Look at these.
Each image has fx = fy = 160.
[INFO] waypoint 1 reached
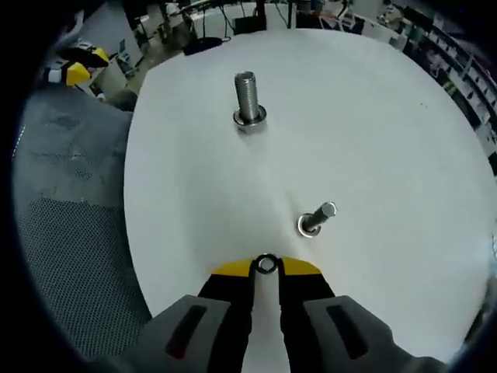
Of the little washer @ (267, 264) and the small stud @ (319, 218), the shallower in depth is the small stud.
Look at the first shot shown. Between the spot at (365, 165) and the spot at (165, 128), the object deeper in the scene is the spot at (165, 128).
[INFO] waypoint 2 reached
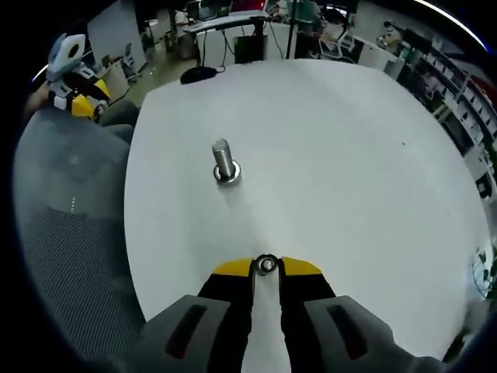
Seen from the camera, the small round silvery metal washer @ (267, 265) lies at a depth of 11.5 centimetres.
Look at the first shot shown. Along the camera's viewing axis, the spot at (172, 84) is 24.9 centimetres out.
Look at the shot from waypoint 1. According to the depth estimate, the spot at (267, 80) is 22.1 centimetres from the camera.
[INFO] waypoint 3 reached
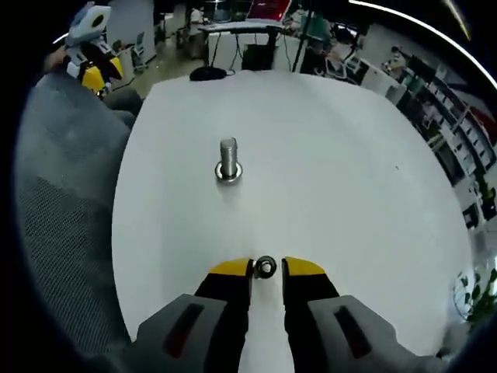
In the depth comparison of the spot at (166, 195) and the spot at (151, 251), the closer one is the spot at (151, 251).
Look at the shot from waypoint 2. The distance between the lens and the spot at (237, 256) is 17.6 centimetres.
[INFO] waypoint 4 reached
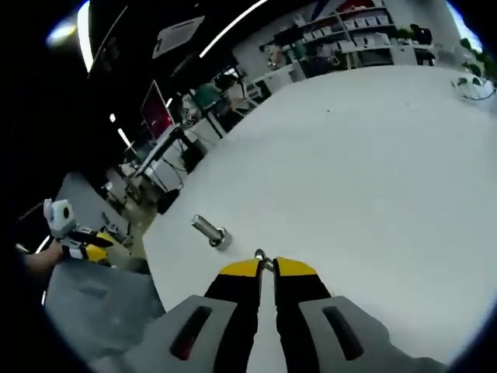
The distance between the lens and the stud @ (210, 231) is 22.9 centimetres.
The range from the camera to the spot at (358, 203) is 17.4 centimetres.
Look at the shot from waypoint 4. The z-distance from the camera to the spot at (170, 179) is 193.8 centimetres.
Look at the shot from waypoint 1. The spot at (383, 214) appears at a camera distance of 13.2 centimetres.
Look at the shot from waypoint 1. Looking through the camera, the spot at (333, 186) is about 14.7 centimetres away.
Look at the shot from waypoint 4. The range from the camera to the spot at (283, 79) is 298.4 centimetres.
